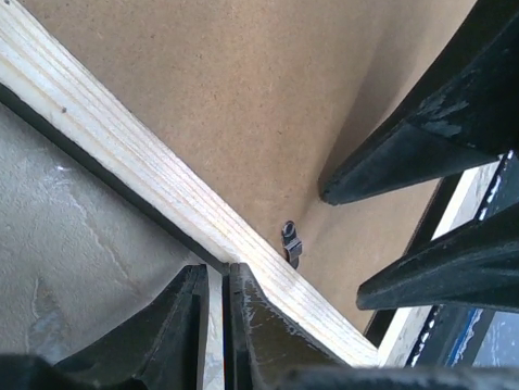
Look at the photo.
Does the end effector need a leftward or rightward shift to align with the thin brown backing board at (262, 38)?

right

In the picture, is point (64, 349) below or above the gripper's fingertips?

below

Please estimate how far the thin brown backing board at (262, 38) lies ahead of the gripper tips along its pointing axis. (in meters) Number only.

0.056

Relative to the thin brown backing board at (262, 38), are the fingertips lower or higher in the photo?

lower

